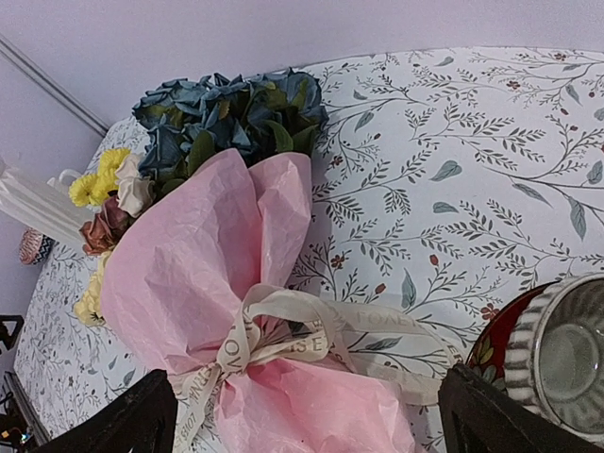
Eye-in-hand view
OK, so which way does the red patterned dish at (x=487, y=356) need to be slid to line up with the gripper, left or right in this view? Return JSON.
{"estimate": "left"}
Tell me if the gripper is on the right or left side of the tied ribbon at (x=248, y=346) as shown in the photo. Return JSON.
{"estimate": "right"}
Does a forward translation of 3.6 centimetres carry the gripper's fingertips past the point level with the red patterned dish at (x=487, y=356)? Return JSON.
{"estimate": false}
